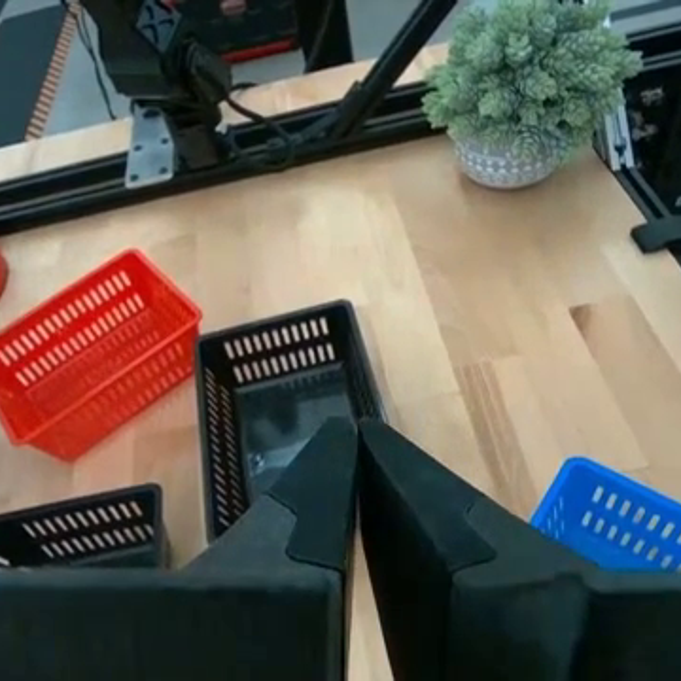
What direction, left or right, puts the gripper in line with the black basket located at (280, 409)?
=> left
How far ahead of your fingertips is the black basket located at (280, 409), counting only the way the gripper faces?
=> 0.296 m
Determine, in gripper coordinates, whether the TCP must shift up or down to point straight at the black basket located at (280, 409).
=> down
